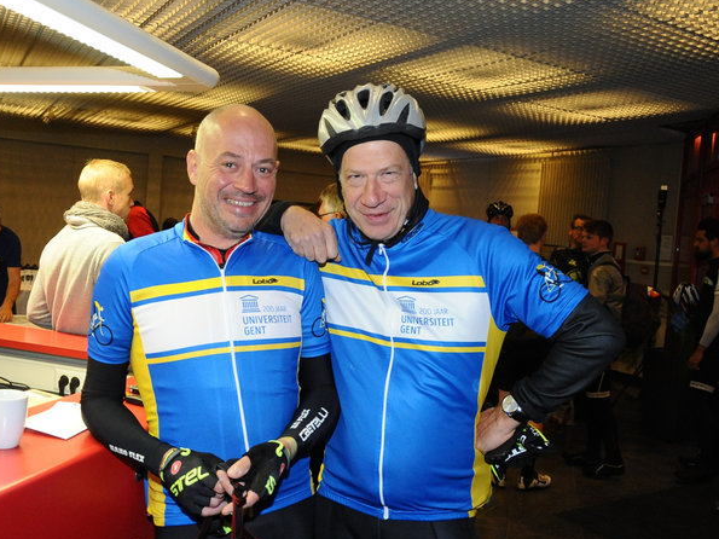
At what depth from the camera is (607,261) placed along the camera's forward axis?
4821 millimetres

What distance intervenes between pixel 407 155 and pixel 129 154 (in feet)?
33.3

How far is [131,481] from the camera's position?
1.77 metres

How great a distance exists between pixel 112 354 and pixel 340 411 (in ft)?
1.87

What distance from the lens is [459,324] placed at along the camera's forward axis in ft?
5.00

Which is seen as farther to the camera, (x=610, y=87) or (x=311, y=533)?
(x=610, y=87)

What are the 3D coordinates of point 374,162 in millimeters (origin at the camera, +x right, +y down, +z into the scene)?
(38, -281, 1631)

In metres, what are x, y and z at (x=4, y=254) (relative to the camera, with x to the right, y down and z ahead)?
(-3.23, -0.14, 5.57)

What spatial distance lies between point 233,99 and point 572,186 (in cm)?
531

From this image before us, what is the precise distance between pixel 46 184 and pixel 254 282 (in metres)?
10.1

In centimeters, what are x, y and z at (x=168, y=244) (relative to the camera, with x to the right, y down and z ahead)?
(-49, -6, 157)

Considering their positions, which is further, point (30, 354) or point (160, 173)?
point (160, 173)

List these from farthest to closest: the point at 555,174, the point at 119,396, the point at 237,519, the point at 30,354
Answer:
1. the point at 555,174
2. the point at 30,354
3. the point at 119,396
4. the point at 237,519

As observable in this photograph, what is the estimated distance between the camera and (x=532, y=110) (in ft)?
21.3

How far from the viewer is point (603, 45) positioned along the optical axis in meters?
4.11

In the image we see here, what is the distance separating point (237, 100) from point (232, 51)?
1.98 m

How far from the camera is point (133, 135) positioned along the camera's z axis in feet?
34.4

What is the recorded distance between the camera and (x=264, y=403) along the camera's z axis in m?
1.51

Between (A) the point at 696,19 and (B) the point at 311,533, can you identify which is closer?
(B) the point at 311,533

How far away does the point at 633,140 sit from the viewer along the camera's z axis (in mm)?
8194

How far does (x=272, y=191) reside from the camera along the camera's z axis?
5.59 ft

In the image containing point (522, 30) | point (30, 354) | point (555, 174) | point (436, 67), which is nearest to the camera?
point (30, 354)

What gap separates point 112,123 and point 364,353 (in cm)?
845
